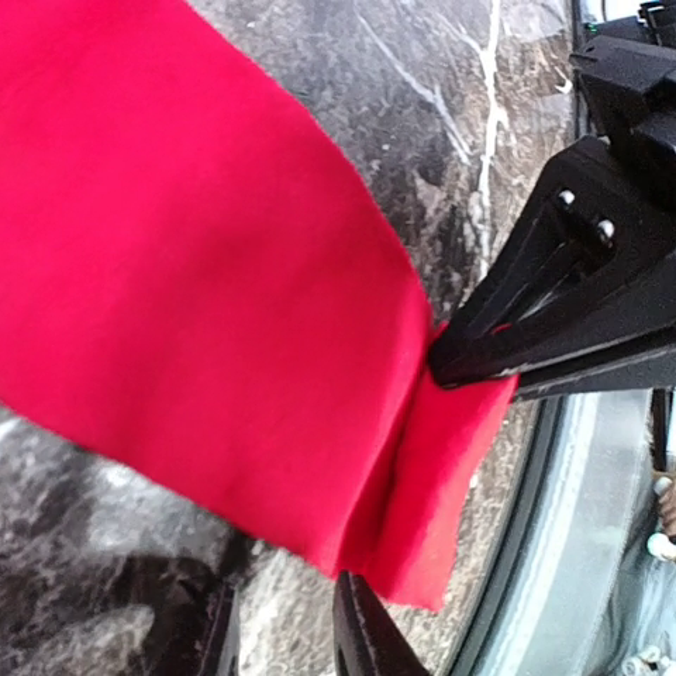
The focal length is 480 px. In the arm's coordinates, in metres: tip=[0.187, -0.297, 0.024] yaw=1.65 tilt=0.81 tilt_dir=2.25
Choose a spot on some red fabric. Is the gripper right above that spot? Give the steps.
Red fabric: at (92, 210)
Spot straight below the gripper: (245, 570)
Offset right in the picture ≈ -0.034 m
Offset up in the picture ≈ 0.075 m
Picture right, in the arm's axes = (cos(yaw), sin(yaw)) = (cos(1.65), sin(1.65)) = (-0.079, 0.997)
Picture up, in the arm's axes = (-sin(yaw), cos(yaw)) = (-0.997, -0.079)
Move = offset right * picture right + offset up * picture up = -0.034 * (-0.079, 0.997) + 0.075 * (-0.997, -0.079) = (-0.072, -0.040) m
Goal = tip + move = (0.187, -0.297) + (-0.072, -0.040) = (0.115, -0.337) m
Length of the move = sqrt((-0.072)^2 + (-0.040)^2) = 0.082 m
Lined up (within 0.02 m)? 0.082 >= 0.02, so no
